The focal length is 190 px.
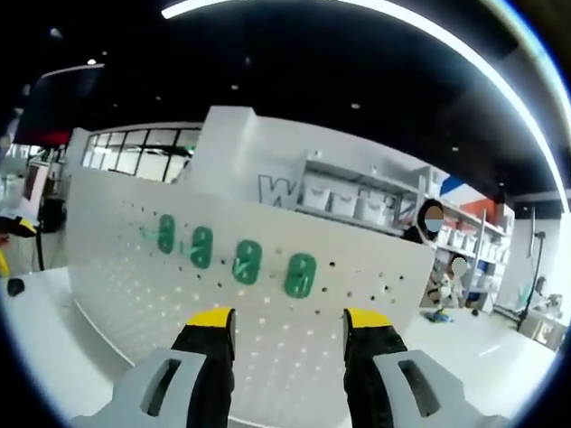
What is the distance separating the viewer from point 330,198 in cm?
206.5

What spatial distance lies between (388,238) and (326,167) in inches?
83.26

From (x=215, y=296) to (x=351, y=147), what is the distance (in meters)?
2.809

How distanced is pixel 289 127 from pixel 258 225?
281.0 cm

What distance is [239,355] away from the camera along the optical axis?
7.00 inches

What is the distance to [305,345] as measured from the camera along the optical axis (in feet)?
0.560

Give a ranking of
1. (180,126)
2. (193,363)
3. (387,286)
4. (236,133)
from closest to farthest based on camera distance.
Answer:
(193,363)
(387,286)
(236,133)
(180,126)

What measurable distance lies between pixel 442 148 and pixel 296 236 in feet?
10.584

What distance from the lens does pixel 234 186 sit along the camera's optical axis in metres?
2.587

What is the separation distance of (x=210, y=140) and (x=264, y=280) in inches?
112.36

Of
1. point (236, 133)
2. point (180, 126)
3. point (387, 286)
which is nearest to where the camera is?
point (387, 286)

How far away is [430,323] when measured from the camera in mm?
663

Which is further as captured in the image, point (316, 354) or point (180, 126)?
point (180, 126)

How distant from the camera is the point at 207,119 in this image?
2571 mm

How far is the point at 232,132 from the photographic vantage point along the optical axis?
252.8cm

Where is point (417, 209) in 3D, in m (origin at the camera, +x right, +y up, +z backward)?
(1.565, 0.071, -1.882)

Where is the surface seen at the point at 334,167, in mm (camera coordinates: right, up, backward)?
(563, 537, -2108)

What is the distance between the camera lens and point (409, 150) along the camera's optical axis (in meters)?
2.453

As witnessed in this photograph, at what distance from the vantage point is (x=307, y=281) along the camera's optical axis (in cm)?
17.2

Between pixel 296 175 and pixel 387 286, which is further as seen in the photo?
pixel 296 175

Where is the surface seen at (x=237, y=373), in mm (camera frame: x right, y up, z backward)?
(-64, -205, -178)

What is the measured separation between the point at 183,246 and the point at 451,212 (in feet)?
10.218

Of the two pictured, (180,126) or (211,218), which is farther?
(180,126)
